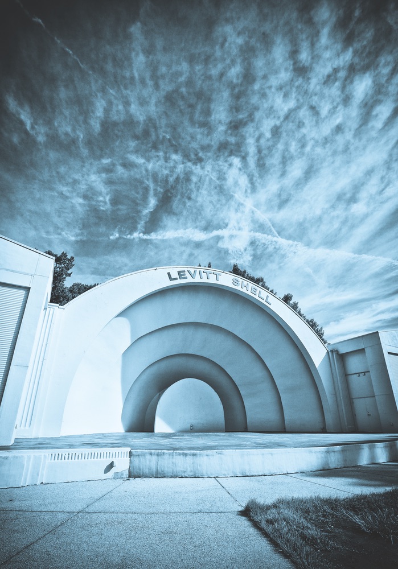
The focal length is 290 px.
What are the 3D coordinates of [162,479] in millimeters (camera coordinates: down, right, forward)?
(3869, -723, 5762)

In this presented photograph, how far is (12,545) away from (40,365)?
11.0 metres

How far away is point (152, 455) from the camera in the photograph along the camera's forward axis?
5980 millimetres

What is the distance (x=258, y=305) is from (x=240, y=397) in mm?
7034

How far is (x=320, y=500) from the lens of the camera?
396 cm

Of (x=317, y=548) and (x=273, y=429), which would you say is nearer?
(x=317, y=548)

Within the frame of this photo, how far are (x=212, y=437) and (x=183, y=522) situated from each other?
10.00 metres

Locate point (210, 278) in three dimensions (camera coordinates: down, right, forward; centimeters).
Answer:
(-37, 74, 1802)

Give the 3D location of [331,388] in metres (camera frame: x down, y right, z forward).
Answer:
(6.66, 8.47, 18.62)

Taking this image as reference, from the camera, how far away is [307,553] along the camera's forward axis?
2531 millimetres

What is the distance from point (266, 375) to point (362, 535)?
57.5 ft

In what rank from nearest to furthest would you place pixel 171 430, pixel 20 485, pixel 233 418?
1. pixel 20 485
2. pixel 171 430
3. pixel 233 418

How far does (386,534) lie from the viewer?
118 inches

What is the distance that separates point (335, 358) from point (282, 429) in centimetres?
583

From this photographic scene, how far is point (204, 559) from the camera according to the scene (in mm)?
2574

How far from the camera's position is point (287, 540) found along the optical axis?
278 cm

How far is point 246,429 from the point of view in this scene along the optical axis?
65.9 feet

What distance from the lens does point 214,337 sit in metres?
20.0

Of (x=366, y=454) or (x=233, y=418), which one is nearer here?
(x=366, y=454)

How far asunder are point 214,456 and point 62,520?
3.30 meters

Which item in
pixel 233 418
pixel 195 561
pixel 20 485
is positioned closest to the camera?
pixel 195 561

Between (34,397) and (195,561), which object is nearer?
(195,561)

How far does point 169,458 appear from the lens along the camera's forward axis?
592cm
